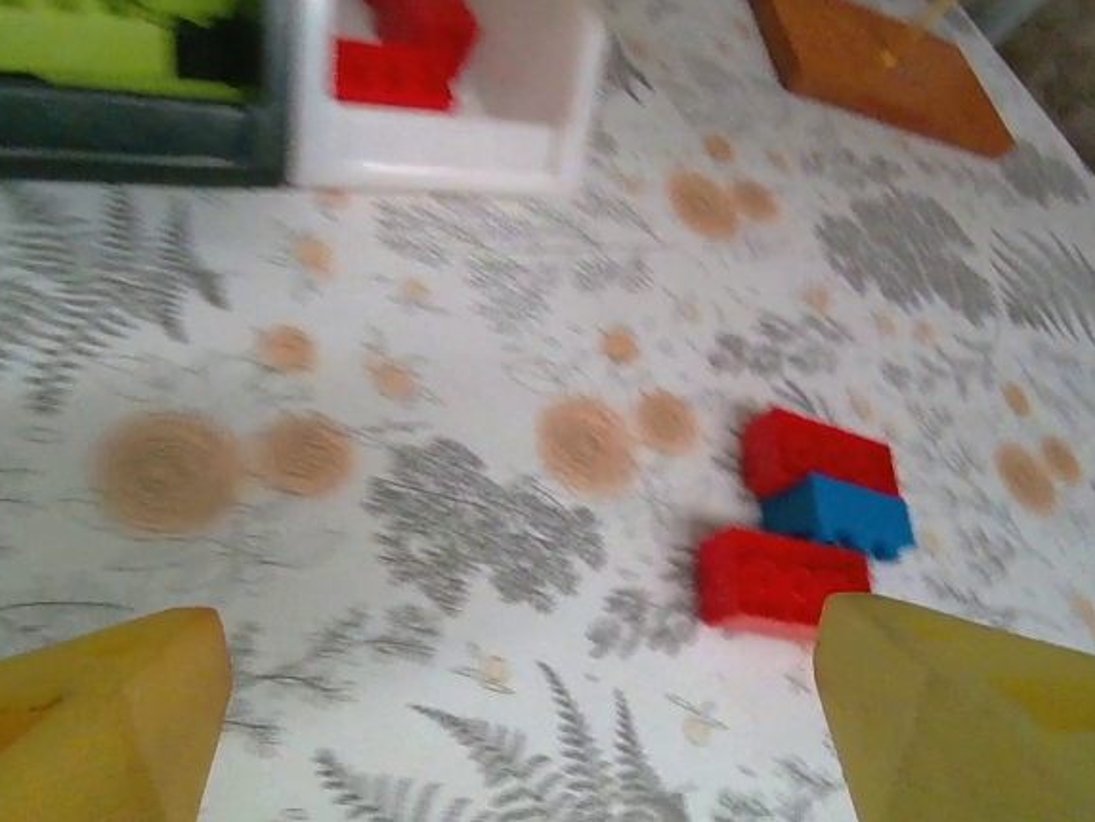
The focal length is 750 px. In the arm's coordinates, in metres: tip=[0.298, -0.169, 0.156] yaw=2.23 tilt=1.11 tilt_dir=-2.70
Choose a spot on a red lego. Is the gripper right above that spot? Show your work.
Red lego: at (765, 584)
Where the gripper would land: (318, 768)
Error right in the image ≈ 0.141 m
Error up in the image ≈ 0.060 m
Image right, in the arm's axes = (cos(yaw), sin(yaw)) = (cos(2.23), sin(2.23)) = (-0.612, 0.790)
Image up, in the arm's axes = (-sin(yaw), cos(yaw)) = (-0.790, -0.612)
Move = error right · image right + error up · image up = 0.141 · (-0.612, 0.790) + 0.060 · (-0.790, -0.612) = (-0.134, 0.075) m
New position = tip + move = (0.298, -0.169) + (-0.134, 0.075) = (0.164, -0.094) m
Distance to move = √((-0.134)² + 0.075²) = 0.154 m
Lined up (within 0.02 m)? 0.154 ≥ 0.02, so no
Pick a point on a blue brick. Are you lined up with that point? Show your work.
Blue brick: at (826, 509)
Where the gripper would land: (318, 768)
Error right in the image ≈ 0.168 m
Error up in the image ≈ 0.088 m
Image right, in the arm's axes = (cos(yaw), sin(yaw)) = (cos(2.23), sin(2.23)) = (-0.612, 0.790)
Image up, in the arm's axes = (-sin(yaw), cos(yaw)) = (-0.790, -0.612)
Move = error right · image right + error up · image up = 0.168 · (-0.612, 0.790) + 0.088 · (-0.790, -0.612) = (-0.172, 0.079) m
New position = tip + move = (0.298, -0.169) + (-0.172, 0.079) = (0.126, -0.090) m
Distance to move = √((-0.172)² + 0.079²) = 0.189 m
Lined up (within 0.02 m)? 0.189 ≥ 0.02, so no
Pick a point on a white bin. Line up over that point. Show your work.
White bin: at (515, 130)
Where the gripper would land: (318, 768)
Error right in the image ≈ 0.036 m
Error up in the image ≈ 0.218 m
Image right, in the arm's axes = (cos(yaw), sin(yaw)) = (cos(2.23), sin(2.23)) = (-0.612, 0.790)
Image up, in the arm's axes = (-sin(yaw), cos(yaw)) = (-0.790, -0.612)
Move = error right · image right + error up · image up = 0.036 · (-0.612, 0.790) + 0.218 · (-0.790, -0.612) = (-0.194, -0.105) m
New position = tip + move = (0.298, -0.169) + (-0.194, -0.105) = (0.104, -0.274) m
Distance to move = √((-0.194)² + (-0.105)²) = 0.221 m
Lined up before moving (within 0.02 m)? 0.221 ≥ 0.02, so no
